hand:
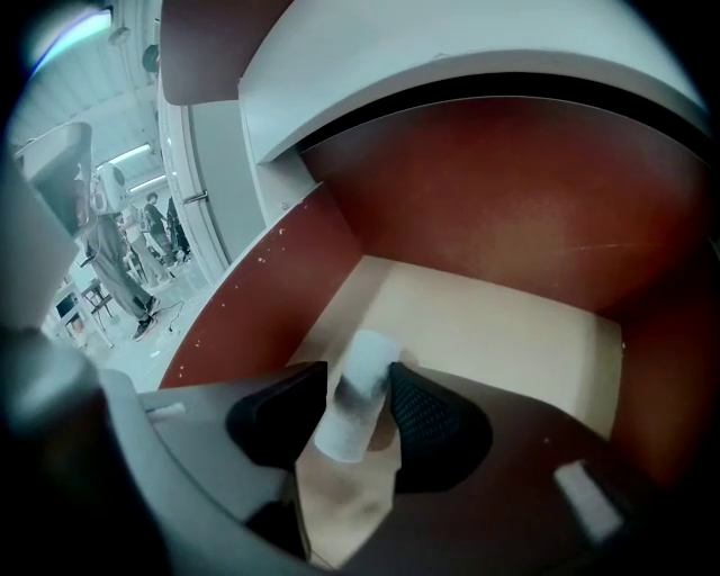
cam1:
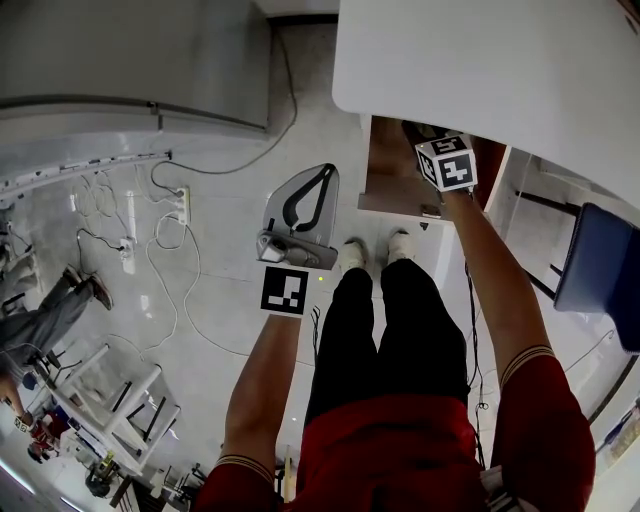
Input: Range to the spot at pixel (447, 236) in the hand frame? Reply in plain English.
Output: The distance from the camera to the spot at pixel (447, 236) in the hand frame comes out to 126 mm.
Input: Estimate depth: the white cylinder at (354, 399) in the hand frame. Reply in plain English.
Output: The image puts the white cylinder at (354, 399) in the hand frame at a depth of 93 mm.
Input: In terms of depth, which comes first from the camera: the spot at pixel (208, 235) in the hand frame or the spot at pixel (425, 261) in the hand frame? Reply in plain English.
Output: When the spot at pixel (208, 235) in the hand frame and the spot at pixel (425, 261) in the hand frame are compared by distance to the camera, the closer is the spot at pixel (425, 261) in the hand frame.
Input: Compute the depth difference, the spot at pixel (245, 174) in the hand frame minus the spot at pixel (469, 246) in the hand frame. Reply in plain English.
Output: With the spot at pixel (469, 246) in the hand frame set to zero depth, the spot at pixel (245, 174) in the hand frame sits at 241 mm.
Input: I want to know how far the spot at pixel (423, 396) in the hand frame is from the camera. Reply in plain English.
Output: From where the picture was taken, the spot at pixel (423, 396) in the hand frame is about 62 mm away.
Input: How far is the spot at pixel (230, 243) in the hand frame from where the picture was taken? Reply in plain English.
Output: The depth of the spot at pixel (230, 243) in the hand frame is 380 mm.
